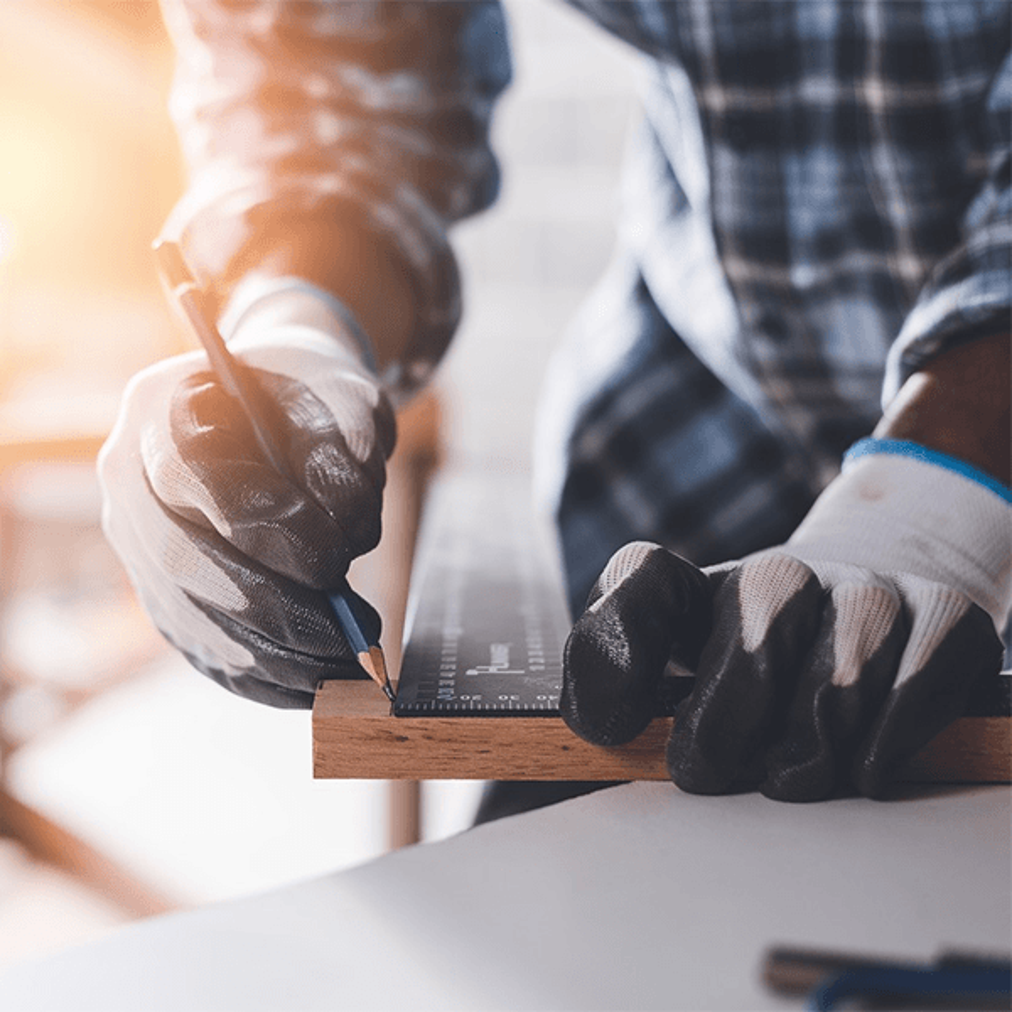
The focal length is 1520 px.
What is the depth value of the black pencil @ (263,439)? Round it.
approx. 0.40m
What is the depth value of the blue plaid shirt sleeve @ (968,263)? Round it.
approx. 0.49m
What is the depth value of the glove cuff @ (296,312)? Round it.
approx. 0.51m
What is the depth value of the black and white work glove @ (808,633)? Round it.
approx. 0.36m
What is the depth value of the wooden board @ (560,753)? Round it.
approx. 0.36m
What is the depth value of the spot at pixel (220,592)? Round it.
approx. 0.40m
